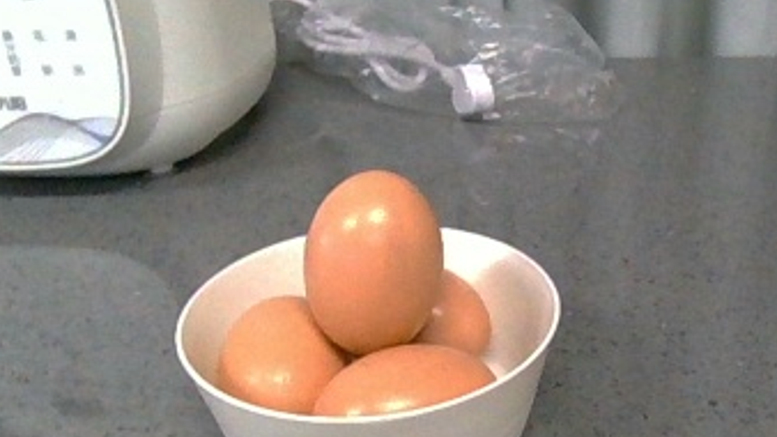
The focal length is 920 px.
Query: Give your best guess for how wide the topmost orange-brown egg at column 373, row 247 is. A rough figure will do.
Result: About 0.04m
